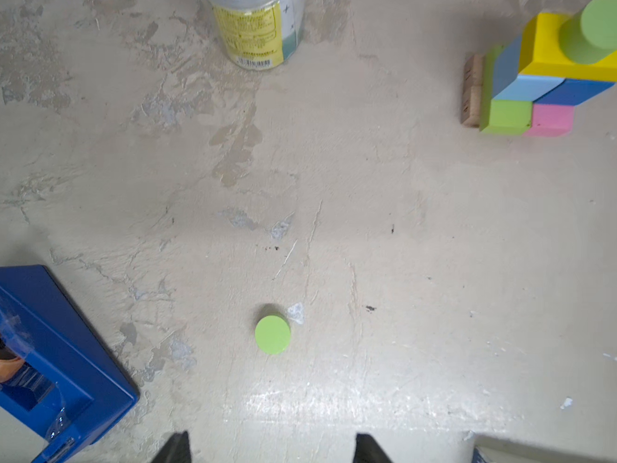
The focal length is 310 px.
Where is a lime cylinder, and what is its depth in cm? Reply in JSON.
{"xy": [605, 25], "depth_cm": 17.8}
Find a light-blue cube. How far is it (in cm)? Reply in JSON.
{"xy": [511, 85], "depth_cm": 21.9}
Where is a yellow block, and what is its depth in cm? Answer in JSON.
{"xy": [543, 58], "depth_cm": 19.6}
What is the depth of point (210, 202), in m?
0.286
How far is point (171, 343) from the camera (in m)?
0.284
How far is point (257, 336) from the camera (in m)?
0.262
